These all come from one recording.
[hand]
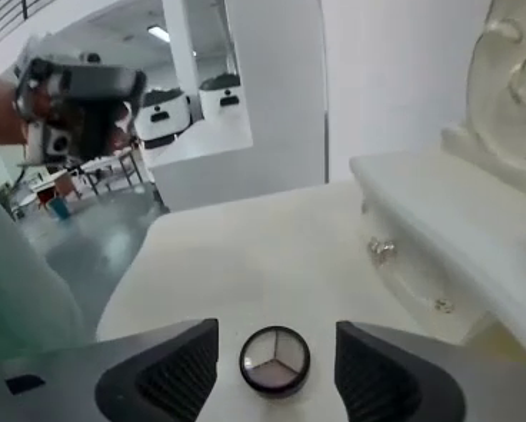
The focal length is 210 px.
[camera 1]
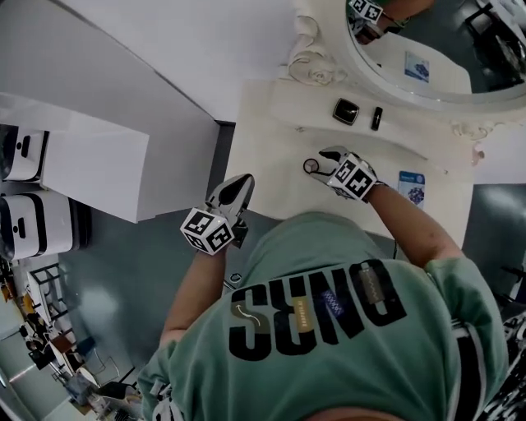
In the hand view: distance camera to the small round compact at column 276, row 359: 5.2 in
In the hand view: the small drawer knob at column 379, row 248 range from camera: 6.6 in
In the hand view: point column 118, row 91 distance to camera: 6.0 in
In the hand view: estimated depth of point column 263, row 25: 19.5 in
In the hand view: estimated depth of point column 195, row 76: 87.7 in
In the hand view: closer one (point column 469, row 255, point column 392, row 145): point column 469, row 255
